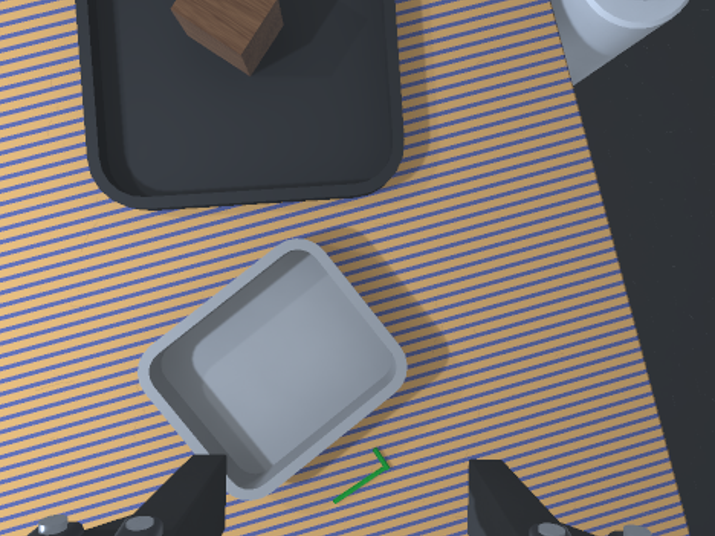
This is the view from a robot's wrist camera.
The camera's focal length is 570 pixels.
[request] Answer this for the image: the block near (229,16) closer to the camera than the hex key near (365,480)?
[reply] yep
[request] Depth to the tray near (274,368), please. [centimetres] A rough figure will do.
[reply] The camera is 41cm from the tray near (274,368).
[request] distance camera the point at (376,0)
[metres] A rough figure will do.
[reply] That's 0.40m.
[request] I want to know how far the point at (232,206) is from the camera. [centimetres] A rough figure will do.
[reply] The point at (232,206) sits about 40cm away.
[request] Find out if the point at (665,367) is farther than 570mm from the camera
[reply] yep
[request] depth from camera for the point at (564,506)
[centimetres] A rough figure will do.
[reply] The depth is 42cm.
